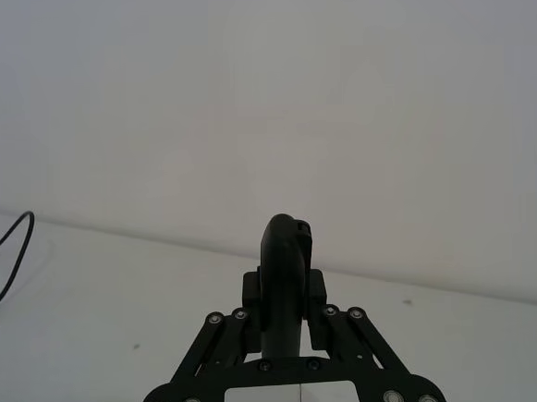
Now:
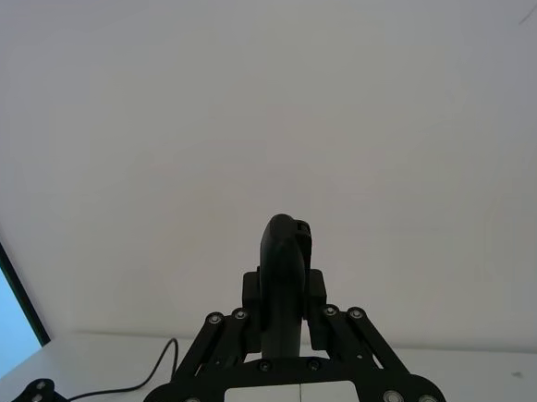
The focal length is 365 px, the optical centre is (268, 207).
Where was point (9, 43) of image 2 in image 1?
out of view
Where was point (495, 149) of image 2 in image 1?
[457, 65]
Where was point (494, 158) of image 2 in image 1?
[453, 76]
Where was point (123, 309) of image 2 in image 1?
out of view
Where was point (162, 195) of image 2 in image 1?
[62, 27]
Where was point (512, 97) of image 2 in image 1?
[492, 7]
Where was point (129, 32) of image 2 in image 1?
out of view
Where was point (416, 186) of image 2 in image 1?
[366, 88]
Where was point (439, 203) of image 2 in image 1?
[383, 114]
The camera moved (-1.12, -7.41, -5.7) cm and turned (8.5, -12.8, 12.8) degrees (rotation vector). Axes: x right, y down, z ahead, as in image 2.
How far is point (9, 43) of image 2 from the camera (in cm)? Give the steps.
Same point in image 1: out of view, so can't triangulate
Estimated depth ≈ 48.4 cm
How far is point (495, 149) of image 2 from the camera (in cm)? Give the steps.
Same point in image 1: (457, 65)
Lens distortion: small
Corrected for the turn = (457, 65) rotated by (-8.5, 12.8, -12.8) degrees = (524, 59)
Parallax in y = 59 - 149 = -90 px
Pixels from centre = 59 - 207 = -148 px
Depth = (focal length * move down - pixels from centre * move ahead) / parallax = (365 * (-7.41) - (-148) * (-5.7)) / (-90) = (-2704.65 - 843.6) / (-90) = -3548.25 / (-90) = 39.4 cm
